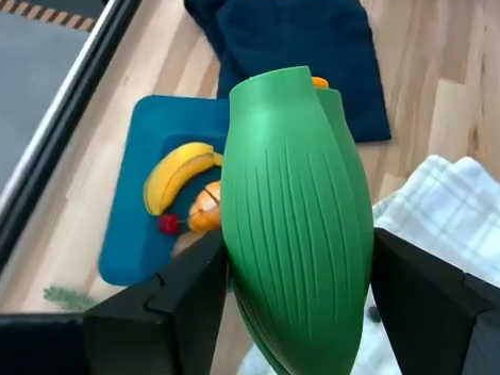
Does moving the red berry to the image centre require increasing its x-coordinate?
Yes.
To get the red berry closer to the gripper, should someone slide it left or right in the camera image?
Right.
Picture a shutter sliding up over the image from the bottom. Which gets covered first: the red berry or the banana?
The red berry.
